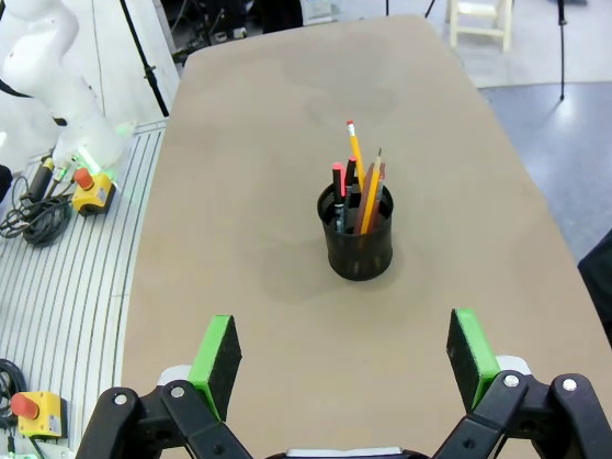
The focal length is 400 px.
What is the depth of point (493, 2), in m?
2.967
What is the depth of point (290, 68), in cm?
80.3
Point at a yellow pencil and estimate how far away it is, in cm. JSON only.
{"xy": [376, 166], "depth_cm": 42.5}
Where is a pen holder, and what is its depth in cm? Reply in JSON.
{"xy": [360, 258], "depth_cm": 44.5}
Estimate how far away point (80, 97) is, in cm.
73.4
